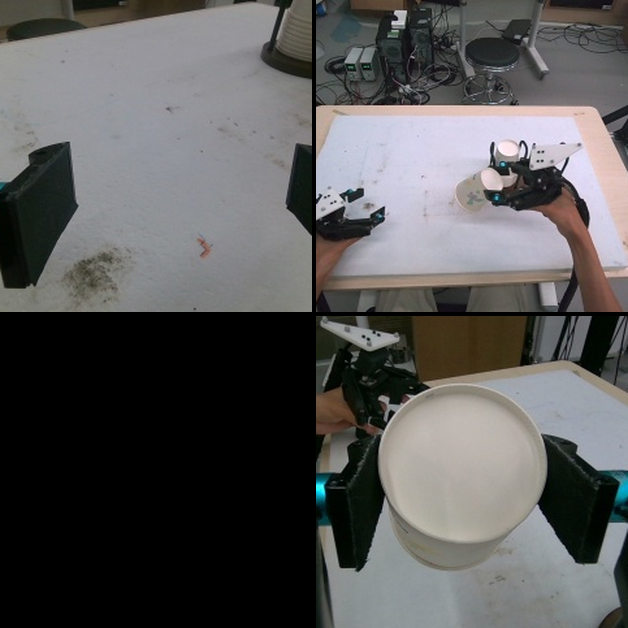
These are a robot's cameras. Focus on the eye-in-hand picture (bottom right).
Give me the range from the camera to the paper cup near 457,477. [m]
It's about 0.10 m away.
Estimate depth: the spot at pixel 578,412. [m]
That's 0.51 m.
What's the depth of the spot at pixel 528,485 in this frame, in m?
0.10 m.
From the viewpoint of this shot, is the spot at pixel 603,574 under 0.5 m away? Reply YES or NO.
YES.
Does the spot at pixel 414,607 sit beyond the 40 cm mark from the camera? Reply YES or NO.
NO.
